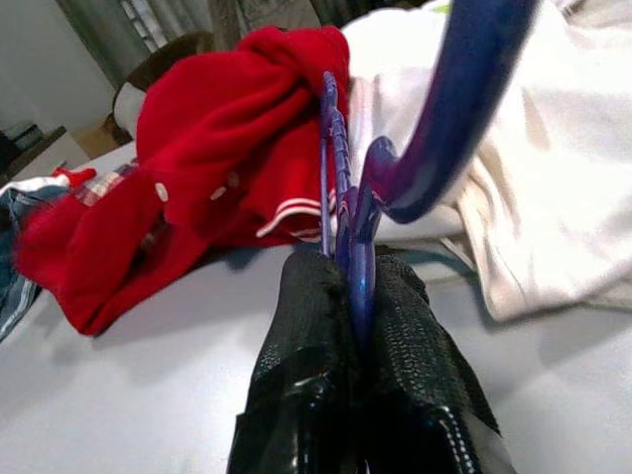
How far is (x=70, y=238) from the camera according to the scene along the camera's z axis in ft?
0.999

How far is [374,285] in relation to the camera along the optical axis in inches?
2.92

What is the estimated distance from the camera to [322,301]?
6.8cm

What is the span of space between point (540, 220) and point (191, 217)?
0.567 ft

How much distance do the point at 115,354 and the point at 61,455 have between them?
0.064 metres

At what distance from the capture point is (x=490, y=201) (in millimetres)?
164

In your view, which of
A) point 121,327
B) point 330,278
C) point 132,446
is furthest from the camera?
point 121,327

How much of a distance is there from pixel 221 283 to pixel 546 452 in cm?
20.8

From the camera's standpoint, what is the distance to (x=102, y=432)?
0.224 m

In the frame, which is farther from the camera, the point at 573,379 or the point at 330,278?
the point at 573,379

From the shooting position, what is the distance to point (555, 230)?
15.2cm

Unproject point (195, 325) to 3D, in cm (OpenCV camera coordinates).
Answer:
(-7.7, 5.7, 26.2)

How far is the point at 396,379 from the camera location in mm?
58

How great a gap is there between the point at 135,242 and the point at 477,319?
22.7 cm

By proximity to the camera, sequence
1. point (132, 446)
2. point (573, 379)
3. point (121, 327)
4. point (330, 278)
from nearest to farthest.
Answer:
1. point (330, 278)
2. point (573, 379)
3. point (132, 446)
4. point (121, 327)

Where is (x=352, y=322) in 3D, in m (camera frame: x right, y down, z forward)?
(0.006, 0.015, 0.070)

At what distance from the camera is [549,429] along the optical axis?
0.453 ft

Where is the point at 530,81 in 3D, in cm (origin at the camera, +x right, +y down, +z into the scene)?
(10.2, -7.4, 19.4)

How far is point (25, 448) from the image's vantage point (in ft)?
0.784

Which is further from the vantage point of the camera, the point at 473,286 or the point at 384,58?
the point at 384,58

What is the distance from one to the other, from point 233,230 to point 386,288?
211mm

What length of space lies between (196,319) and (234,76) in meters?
0.152

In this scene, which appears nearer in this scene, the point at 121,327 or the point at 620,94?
the point at 620,94
